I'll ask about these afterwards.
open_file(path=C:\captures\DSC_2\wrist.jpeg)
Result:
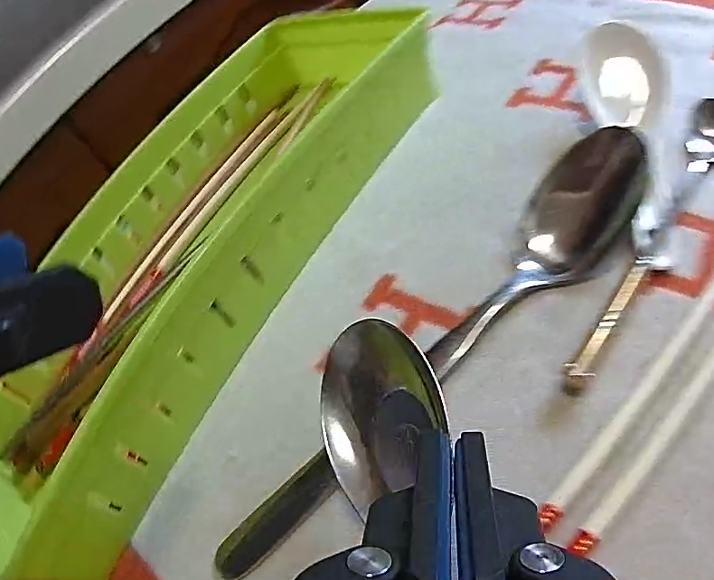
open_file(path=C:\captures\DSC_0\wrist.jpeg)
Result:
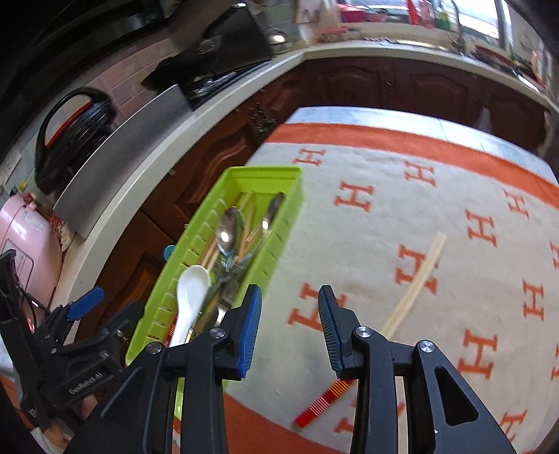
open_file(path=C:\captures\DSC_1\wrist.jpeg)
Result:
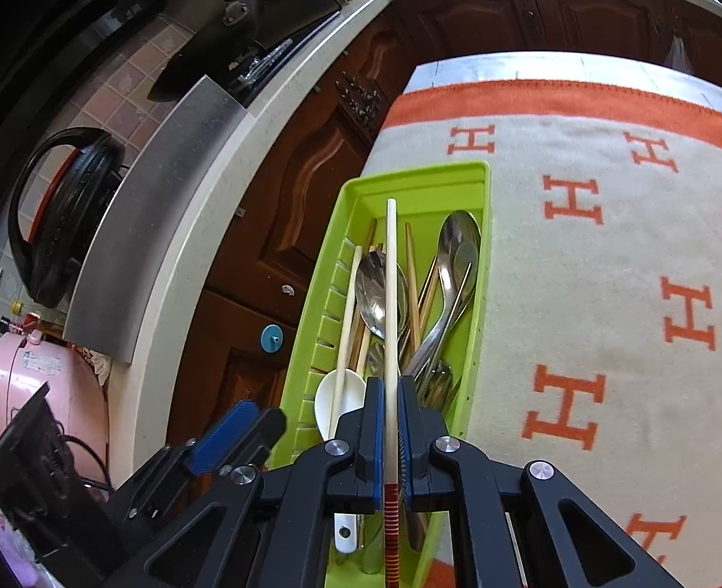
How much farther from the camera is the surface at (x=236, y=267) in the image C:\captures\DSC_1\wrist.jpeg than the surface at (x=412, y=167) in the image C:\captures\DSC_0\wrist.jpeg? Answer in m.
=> 0.073
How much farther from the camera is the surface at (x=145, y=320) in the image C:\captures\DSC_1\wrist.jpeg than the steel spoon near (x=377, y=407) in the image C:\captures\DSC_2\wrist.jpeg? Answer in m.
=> 0.116
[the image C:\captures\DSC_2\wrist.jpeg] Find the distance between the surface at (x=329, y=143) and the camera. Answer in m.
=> 0.222
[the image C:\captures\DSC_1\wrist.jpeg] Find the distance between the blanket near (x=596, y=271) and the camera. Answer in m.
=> 0.153
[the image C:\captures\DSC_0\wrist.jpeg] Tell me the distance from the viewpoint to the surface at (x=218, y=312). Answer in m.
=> 0.202
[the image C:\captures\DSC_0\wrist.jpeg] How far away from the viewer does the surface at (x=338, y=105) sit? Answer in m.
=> 0.786
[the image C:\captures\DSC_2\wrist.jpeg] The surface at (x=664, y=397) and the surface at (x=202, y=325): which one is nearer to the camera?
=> surface at (x=664, y=397)
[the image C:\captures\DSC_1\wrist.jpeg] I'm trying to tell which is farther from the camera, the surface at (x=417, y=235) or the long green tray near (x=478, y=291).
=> surface at (x=417, y=235)
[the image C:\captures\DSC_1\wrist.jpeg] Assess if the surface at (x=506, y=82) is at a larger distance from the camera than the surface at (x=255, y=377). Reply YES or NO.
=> NO.
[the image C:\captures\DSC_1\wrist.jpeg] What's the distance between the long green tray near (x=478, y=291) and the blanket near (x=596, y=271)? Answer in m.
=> 0.094
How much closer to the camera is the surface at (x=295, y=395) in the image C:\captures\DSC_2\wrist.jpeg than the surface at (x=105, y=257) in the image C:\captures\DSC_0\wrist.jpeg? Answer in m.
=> 0.056
